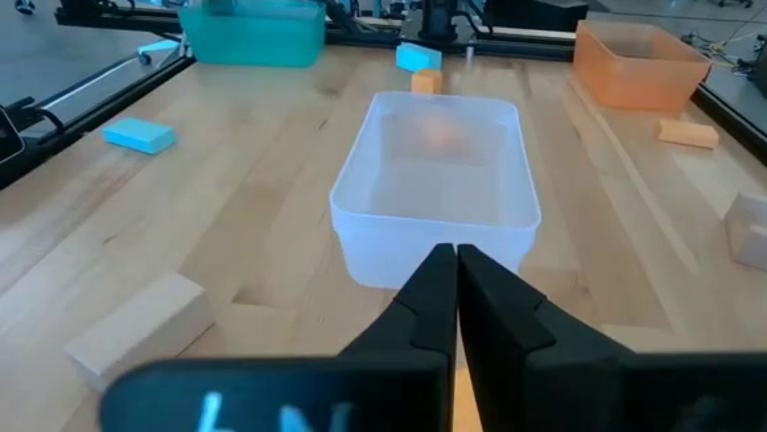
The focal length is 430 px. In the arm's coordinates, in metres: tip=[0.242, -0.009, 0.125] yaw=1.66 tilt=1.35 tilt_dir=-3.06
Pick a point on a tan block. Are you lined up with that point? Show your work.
Tan block: pixel (151, 328)
Going straight down, the gripper lands: below the image
Offset right in the image: about -0.152 m
Offset up in the image: about 0.067 m
Image right, in the arm's axes = (cos(yaw), sin(yaw)) = (cos(1.66), sin(1.66)) = (-0.089, 0.996)
Image up, in the arm's axes = (-sin(yaw), cos(yaw)) = (-0.996, -0.089)
Move = offset right * image right + offset up * image up = -0.152 * (-0.089, 0.996) + 0.067 * (-0.996, -0.089) = (-0.053, -0.157) m
Goal = tip + move = (0.242, -0.009) + (-0.053, -0.157) = (0.189, -0.166) m
Length of the move = sqrt((-0.053)^2 + (-0.157)^2) = 0.166 m
Lined up (within 0.02 m)? 0.166 >= 0.02, so no
